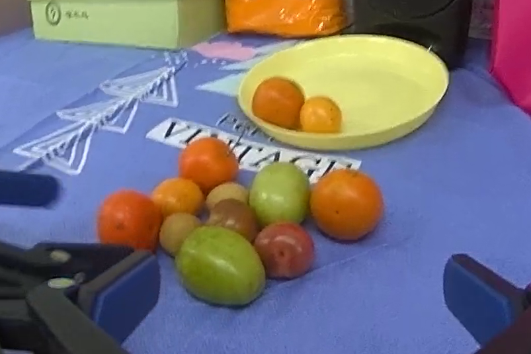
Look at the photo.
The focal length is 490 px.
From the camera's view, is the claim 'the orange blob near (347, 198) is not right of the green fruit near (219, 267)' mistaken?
yes
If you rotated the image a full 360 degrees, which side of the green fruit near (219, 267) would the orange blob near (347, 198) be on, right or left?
right
